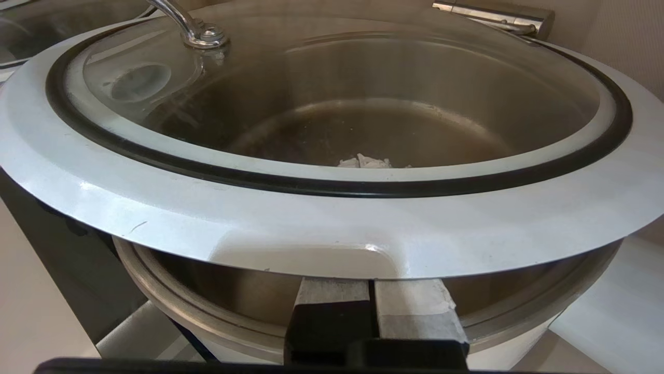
<question>which one closer to camera, the point at (646, 66) or the point at (206, 202)?</question>
<answer>point at (206, 202)</answer>
<question>How far from the camera would you say the point at (21, 358) is? I need it in m. Leave out the unit.</question>
<answer>0.248</answer>
<question>distance camera the point at (27, 273)
I need it in m. Leave out the unit.</question>
<answer>0.306</answer>
<question>So which is further, the point at (607, 44) or the point at (284, 201)?</question>
<answer>point at (607, 44)</answer>
<question>What is the true 3D distance from the point at (284, 201) to the point at (646, 66)? I need it in m. Leave out the unit.</question>
<answer>0.337</answer>
<question>Is the point at (118, 189) out past 0.14 metres from the camera? (Y/N)</question>
<answer>N.</answer>
